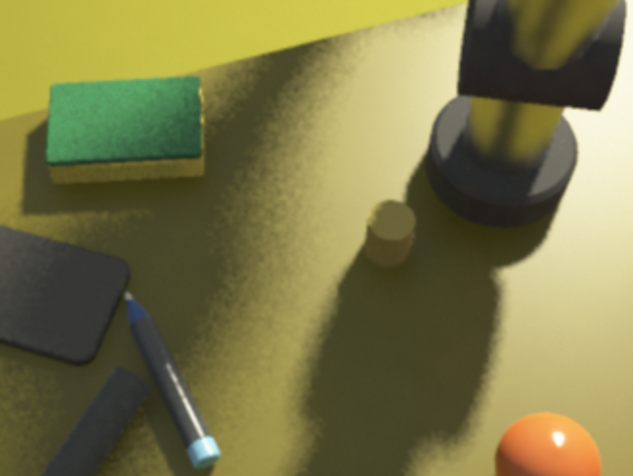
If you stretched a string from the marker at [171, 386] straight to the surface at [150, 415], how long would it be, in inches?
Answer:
1 inch
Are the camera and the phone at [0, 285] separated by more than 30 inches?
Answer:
no
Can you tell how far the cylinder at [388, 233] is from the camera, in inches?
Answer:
25 inches
